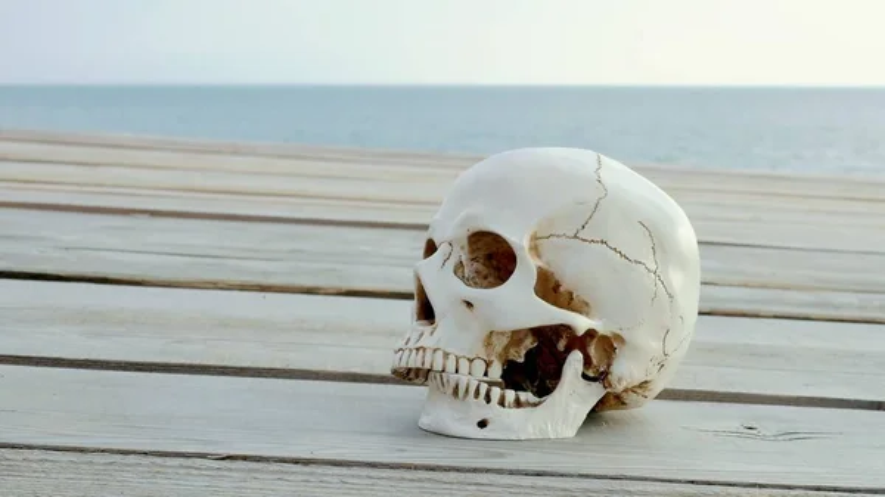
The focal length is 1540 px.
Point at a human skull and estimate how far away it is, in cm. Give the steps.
Position in the image: (547, 295)
Endpoints: (421, 416), (660, 189)
Apparent size = √((660 - 421)² + (416 - 189)²) = 330 px
Real size ≈ 21.6 cm
Depth = focal length · real size / apparent size = 1540 · 21.6 / 330 = 100.8 cm
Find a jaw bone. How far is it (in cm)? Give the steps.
Position in the image: (515, 418)
Endpoints: (418, 423), (605, 393)
Apparent size = √((605 - 418)² + (423 - 393)²) = 189 px
Real size ≈ 12.2 cm
Depth = focal length · real size / apparent size = 1540 · 12.2 / 189 = 99.4 cm
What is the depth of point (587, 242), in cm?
99.1
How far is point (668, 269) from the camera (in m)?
1.004
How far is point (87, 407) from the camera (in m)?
1.005
